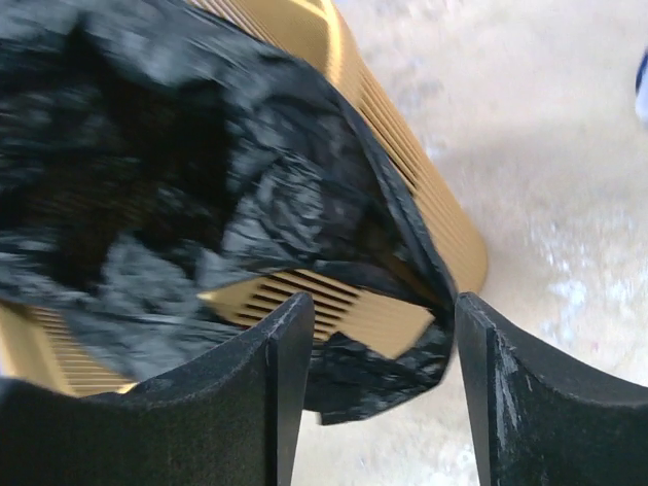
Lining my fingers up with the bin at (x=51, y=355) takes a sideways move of 19.8cm left.
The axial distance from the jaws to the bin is 5.4cm.
